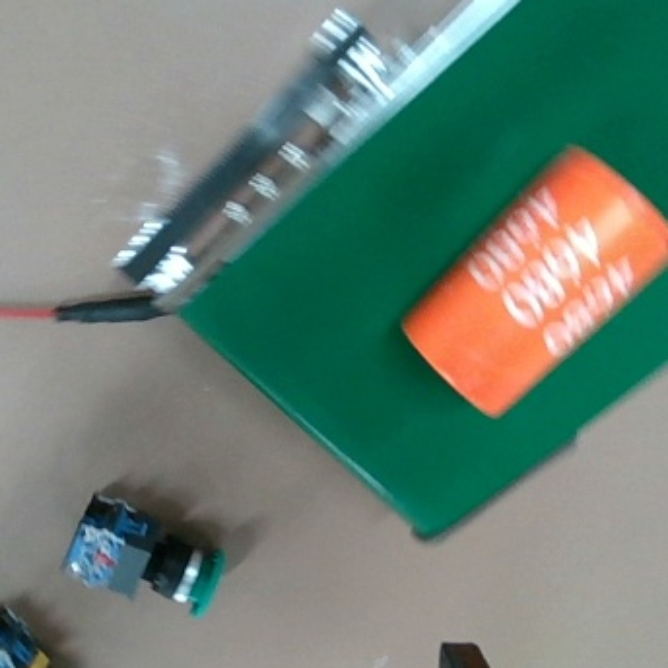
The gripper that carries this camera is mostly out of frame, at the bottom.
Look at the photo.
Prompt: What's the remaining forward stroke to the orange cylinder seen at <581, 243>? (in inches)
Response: 3.3 inches

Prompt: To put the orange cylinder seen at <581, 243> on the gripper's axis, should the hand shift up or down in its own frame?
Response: up

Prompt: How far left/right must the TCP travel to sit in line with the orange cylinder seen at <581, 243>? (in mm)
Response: 110 millimetres right

